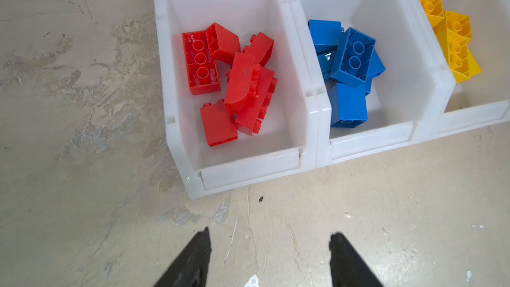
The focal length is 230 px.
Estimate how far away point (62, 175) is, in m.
0.225
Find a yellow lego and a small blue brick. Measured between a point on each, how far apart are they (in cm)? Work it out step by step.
Yellow lego: pixel (454, 33), depth ≈ 25.1 cm
Small blue brick: pixel (348, 105), depth ≈ 23.8 cm
Gap in the image plane ≈ 14.4 cm
Depth gap = 25.1 − 23.8 = 1.3 cm
Distance = √(gap in the image plane² + depth gap²) = √(14.4² + 1.3²) = 14.5 cm
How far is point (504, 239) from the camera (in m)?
0.249
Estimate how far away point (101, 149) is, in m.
0.235
